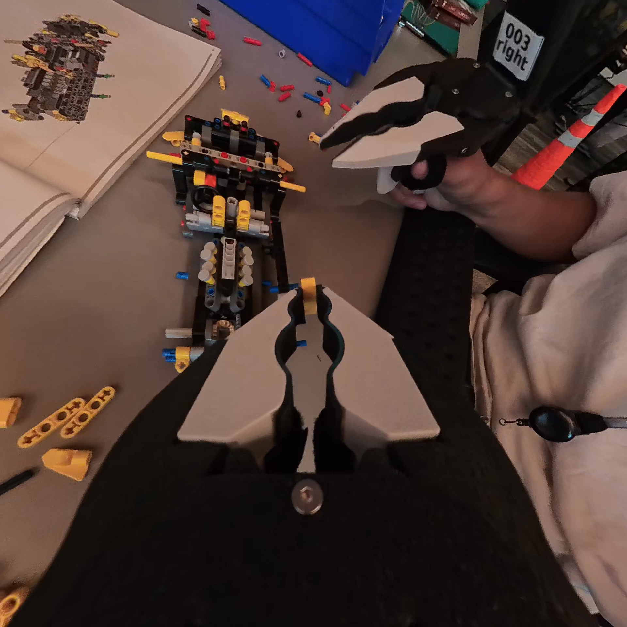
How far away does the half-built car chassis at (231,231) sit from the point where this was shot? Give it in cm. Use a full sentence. The camera sees the half-built car chassis at (231,231) at a depth of 17.9 cm.
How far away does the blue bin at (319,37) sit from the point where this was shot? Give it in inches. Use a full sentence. Relative to the camera, the blue bin at (319,37) sits at a depth of 14.3 in.
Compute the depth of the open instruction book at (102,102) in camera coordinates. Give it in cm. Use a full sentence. The camera is separated from the open instruction book at (102,102) by 23.7 cm.
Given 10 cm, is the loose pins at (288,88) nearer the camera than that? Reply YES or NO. NO
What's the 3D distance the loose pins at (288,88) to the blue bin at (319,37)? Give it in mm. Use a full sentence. The segment joining the loose pins at (288,88) and the blue bin at (319,37) has a length of 99 mm.
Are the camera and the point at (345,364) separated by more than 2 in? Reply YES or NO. YES
